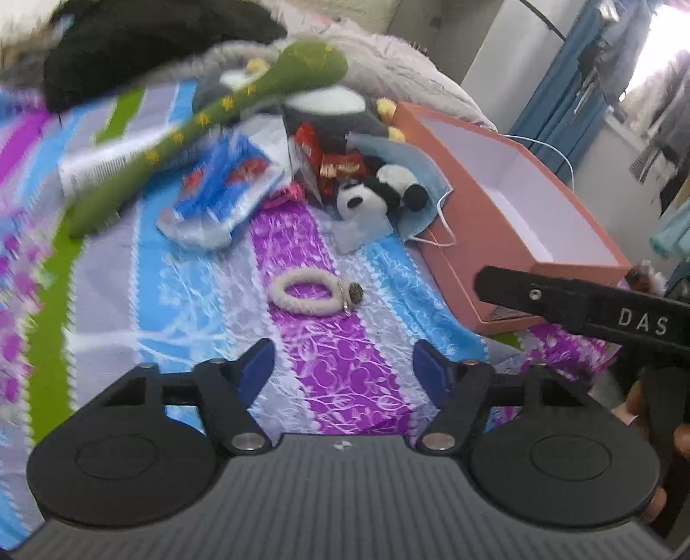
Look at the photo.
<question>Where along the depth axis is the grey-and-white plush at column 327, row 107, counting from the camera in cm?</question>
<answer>39.9</answer>
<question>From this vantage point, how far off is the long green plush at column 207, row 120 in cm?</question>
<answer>32.2</answer>
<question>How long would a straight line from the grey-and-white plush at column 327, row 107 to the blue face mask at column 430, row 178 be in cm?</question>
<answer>16.9</answer>
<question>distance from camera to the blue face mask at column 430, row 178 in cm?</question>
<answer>37.5</answer>
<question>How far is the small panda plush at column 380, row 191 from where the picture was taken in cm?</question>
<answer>37.2</answer>
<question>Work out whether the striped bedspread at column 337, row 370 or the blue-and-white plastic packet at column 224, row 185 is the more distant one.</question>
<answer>blue-and-white plastic packet</answer>
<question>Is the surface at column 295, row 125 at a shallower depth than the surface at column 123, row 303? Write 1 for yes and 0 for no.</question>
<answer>0</answer>
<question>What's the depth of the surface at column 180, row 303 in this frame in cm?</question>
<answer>25.2</answer>
